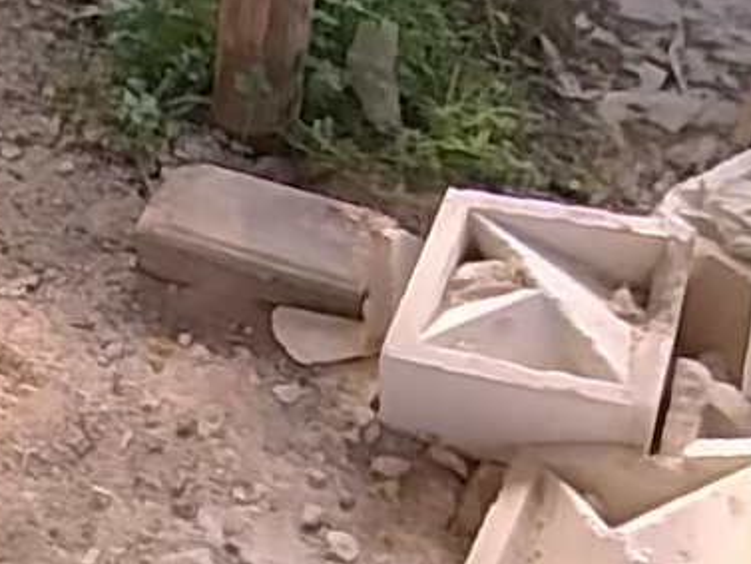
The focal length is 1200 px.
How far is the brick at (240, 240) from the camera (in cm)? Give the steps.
Endpoints: (137, 219), (369, 269)
True size ~ 20.7 cm
Size in the image = sqrt((369 - 137)**2 + (269 - 219)**2) = 237 px
Depth = focal length * true size / size in the image = 1200 * 20.7 / 237 = 104.8 cm
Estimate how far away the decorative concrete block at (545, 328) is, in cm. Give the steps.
Endpoints: (389, 324), (679, 324)
True size ~ 22.6 cm
Size in the image = 679 - 389 = 290 px
Depth = focal length * true size / size in the image = 1200 * 22.6 / 290 = 93.5 cm
